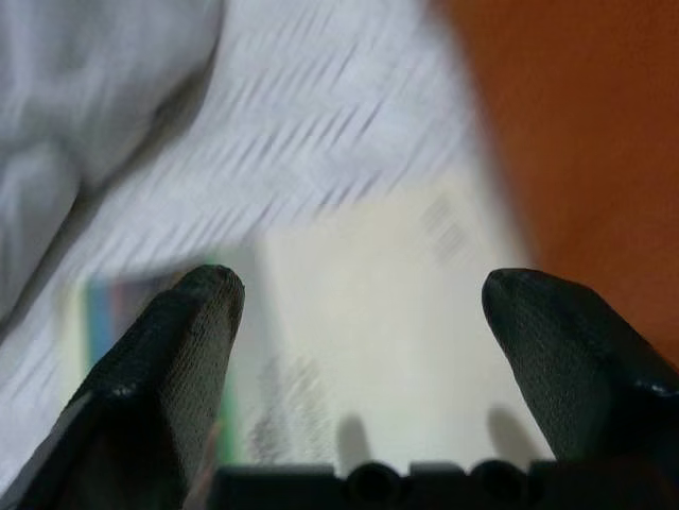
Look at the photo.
Operator: I'd like the distance from the camera to the open booklet at pixel (371, 318).
Robot: About 9.8 in.
Operator: I'd like the distance from the camera to the ribbed white mattress cover at pixel (308, 128).
Robot: About 13.2 in.
Operator: I'd like the distance from the camera to the spot at (342, 400).
Robot: About 9.1 in.
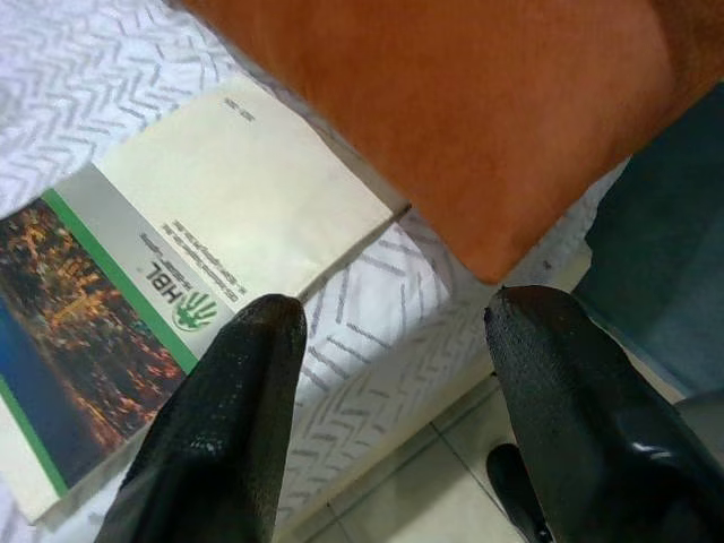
Operator: I'd like the distance from the camera to the booklet at pixel (194, 284).
Robot: About 10.8 in.
Operator: I'd like the distance from the camera to the spot at (311, 467).
Robot: About 14.0 in.
Operator: I'd like the distance from the camera to the spot at (258, 145).
Robot: About 12.9 in.
